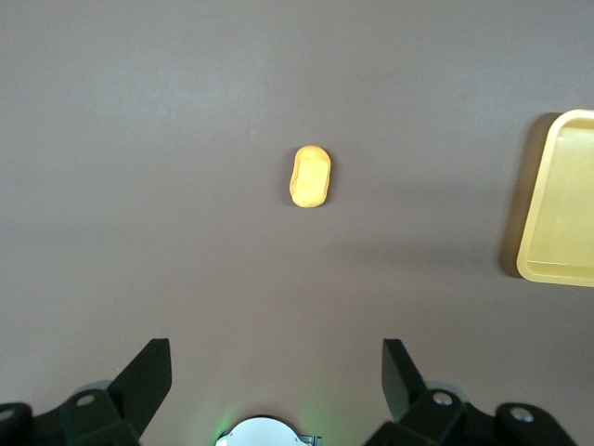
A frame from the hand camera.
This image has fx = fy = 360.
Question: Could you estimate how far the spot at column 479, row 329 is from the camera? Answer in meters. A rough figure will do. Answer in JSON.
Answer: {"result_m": 0.61}

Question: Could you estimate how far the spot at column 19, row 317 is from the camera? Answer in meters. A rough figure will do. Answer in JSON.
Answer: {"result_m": 0.65}

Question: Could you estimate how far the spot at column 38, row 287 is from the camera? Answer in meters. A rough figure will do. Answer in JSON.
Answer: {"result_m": 0.64}

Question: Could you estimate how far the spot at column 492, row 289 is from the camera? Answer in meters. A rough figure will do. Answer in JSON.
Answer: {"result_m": 0.59}

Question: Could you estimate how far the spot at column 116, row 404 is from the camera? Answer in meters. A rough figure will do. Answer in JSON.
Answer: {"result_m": 0.11}

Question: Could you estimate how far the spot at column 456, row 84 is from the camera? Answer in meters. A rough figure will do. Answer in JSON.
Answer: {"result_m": 0.52}

